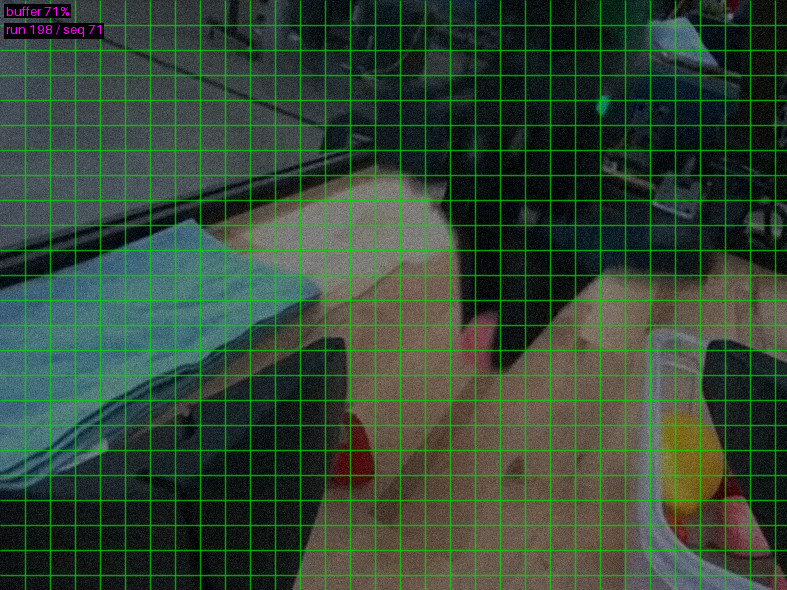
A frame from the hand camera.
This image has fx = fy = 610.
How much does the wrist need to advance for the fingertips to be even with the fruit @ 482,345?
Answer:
~17.6cm.
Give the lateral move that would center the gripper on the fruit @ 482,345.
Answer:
0.6cm to the left.
